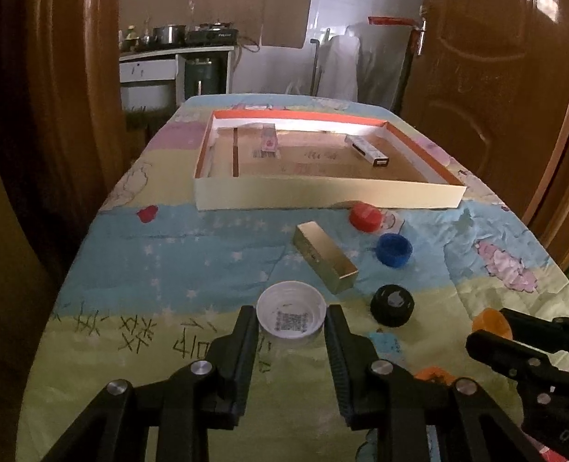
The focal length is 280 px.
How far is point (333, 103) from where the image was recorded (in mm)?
666

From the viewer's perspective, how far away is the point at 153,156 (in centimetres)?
33.3

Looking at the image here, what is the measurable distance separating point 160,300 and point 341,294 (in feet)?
0.409

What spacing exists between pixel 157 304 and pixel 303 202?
160mm

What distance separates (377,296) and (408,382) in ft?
0.381

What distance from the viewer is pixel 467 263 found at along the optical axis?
228 mm

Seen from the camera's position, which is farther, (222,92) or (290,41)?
(290,41)

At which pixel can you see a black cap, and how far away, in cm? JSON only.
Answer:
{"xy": [392, 305], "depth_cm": 17.3}

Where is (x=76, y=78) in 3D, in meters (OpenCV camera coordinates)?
(-0.193, -0.143, 0.180)

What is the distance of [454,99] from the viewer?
2.551ft

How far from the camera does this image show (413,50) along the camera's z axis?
38.73 inches

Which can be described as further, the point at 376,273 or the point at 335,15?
the point at 335,15

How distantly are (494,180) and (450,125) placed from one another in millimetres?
296

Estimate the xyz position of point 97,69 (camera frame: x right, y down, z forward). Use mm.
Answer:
(-191, -165, 206)

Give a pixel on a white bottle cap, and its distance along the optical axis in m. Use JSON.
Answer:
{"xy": [291, 316], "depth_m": 0.123}

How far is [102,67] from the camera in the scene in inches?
8.39

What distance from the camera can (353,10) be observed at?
5.574 feet

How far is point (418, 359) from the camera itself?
6.02 inches

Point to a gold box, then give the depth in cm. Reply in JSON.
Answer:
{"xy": [326, 256], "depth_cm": 20.1}

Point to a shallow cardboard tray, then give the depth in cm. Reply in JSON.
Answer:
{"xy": [328, 196], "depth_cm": 26.7}

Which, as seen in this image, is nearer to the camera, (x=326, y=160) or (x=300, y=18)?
(x=326, y=160)

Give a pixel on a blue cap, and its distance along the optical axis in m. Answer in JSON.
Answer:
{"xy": [394, 249], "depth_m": 0.226}

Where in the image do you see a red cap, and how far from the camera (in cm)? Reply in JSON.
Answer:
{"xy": [365, 216], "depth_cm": 25.1}
